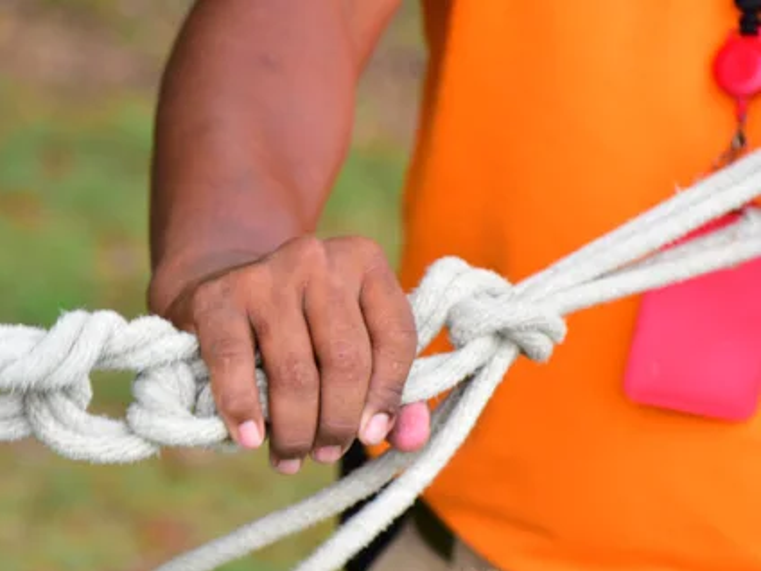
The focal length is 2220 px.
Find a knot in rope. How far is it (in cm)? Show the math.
Position in the image: (483, 309)
Endpoints: (419, 288), (564, 336)
Span in the image = √((564 − 419)² + (336 − 288)²) = 153 px
Actual span ≈ 5.8 cm
Depth = focal length × actual span ÷ span in the image = 2220 × 5.8 ÷ 153 = 84.2 cm
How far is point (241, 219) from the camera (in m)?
0.908
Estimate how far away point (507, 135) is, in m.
0.968
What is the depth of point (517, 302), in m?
0.842
